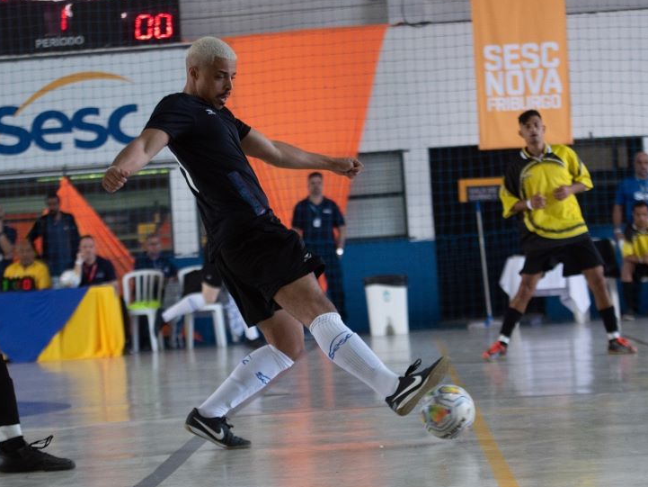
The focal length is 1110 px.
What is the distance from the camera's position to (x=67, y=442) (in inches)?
232

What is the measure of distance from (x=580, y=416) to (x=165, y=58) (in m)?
11.8

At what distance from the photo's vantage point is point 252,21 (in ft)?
57.0

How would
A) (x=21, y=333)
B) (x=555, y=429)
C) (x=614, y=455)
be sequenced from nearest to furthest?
(x=614, y=455)
(x=555, y=429)
(x=21, y=333)

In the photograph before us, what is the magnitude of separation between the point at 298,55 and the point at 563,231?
311 inches

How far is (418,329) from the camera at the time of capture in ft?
54.1

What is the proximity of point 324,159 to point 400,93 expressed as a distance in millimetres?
11455

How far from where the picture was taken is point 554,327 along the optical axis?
48.7 feet

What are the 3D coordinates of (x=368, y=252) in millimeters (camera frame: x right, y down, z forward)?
(668, 133, 16673)

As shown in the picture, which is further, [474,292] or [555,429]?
[474,292]

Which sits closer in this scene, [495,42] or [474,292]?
[495,42]

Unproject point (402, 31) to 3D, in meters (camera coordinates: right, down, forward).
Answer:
(1.16, -3.16, 16.60)

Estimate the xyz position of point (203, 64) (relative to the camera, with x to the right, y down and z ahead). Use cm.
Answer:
(-53, -79, 486)

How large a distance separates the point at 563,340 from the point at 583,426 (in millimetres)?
6651

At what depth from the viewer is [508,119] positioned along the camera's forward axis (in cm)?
1408

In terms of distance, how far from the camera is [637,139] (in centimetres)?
1682

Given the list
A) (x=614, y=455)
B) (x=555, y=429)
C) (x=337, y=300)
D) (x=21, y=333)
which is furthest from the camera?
(x=337, y=300)

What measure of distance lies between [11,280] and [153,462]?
33.8 feet

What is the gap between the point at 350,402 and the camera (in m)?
6.97

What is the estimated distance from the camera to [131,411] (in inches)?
286

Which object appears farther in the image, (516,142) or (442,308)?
(442,308)

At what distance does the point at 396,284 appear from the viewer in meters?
15.2

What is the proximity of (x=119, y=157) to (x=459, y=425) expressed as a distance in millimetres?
1788
